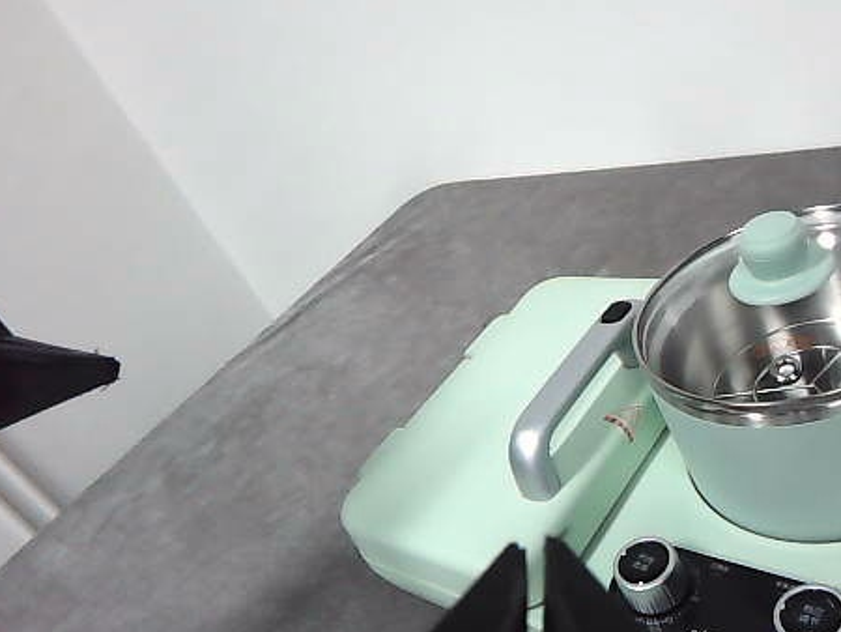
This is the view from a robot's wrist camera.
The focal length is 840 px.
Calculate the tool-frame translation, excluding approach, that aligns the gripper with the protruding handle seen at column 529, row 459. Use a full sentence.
It's 0.001 meters to the left and 0.136 meters down in the gripper's frame.
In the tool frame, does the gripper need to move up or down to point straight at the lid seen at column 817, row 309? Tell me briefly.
Move the gripper down.
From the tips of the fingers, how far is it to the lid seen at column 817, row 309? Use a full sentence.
The separation between the fingertips and the lid seen at column 817, row 309 measures 0.318 meters.
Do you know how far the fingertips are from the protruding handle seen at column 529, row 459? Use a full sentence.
Right now, the protruding handle seen at column 529, row 459 is 0.327 meters from the gripper tips.
